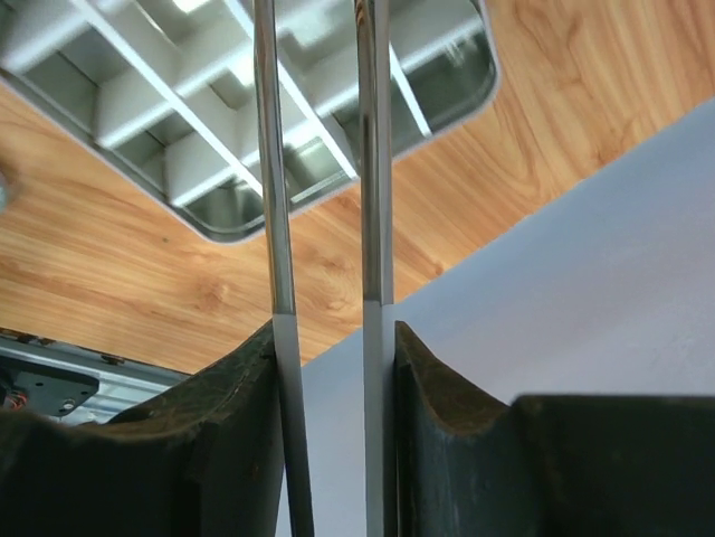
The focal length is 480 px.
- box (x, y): (226,123)
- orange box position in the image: Not in this picture
